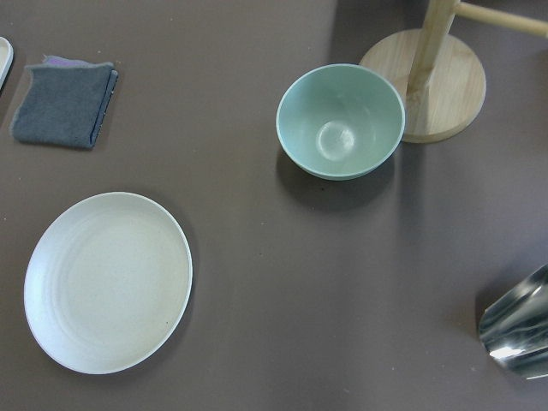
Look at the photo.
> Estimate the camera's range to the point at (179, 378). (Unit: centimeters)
42.0 cm
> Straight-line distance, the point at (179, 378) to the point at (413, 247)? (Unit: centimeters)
28.4 cm
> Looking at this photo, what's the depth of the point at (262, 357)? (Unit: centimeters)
41.3 cm
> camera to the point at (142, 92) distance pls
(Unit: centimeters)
53.2 cm
